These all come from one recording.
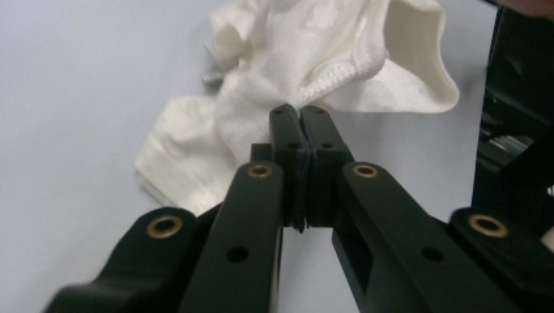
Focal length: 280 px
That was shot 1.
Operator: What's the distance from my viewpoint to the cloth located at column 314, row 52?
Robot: approx. 131 mm
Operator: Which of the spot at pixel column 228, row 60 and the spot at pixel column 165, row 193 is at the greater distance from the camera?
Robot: the spot at pixel column 228, row 60
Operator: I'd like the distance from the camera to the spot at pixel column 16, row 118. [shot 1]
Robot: approx. 175 mm
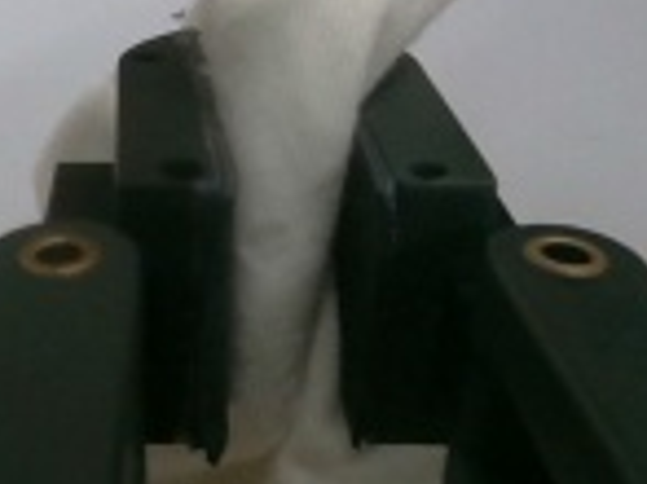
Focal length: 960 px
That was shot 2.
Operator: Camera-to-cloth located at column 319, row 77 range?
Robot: approx. 97 mm
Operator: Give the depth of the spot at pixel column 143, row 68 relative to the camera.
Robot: approx. 104 mm
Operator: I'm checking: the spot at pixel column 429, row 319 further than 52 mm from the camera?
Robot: yes
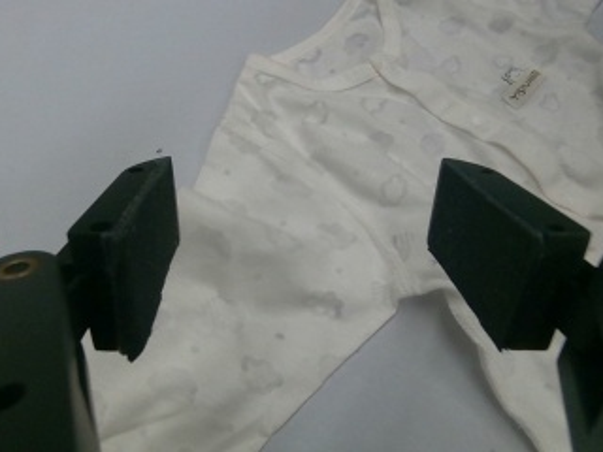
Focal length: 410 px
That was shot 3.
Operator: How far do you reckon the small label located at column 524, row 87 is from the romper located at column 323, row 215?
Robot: approx. 169 mm
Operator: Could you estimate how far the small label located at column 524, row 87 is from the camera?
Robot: approx. 272 mm
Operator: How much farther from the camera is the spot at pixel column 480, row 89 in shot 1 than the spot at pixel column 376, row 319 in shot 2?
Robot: 222 mm
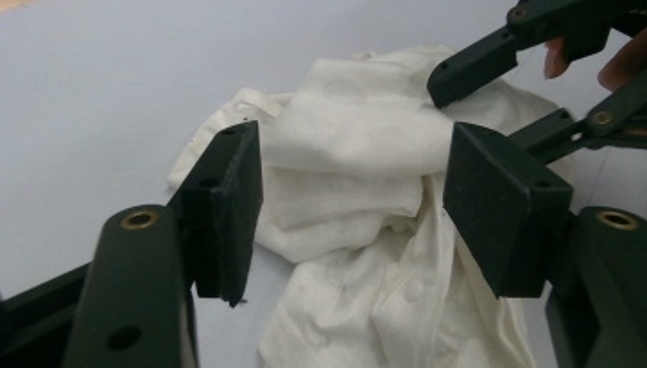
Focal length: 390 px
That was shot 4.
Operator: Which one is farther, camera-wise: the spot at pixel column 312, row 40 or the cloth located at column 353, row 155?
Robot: the spot at pixel column 312, row 40
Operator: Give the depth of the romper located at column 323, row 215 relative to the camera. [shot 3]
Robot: approx. 213 mm
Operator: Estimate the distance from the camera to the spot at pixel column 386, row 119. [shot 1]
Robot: approx. 250 mm
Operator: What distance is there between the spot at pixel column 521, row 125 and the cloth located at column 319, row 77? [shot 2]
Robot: approx. 326 mm
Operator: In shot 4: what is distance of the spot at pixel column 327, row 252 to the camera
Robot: approx. 208 mm
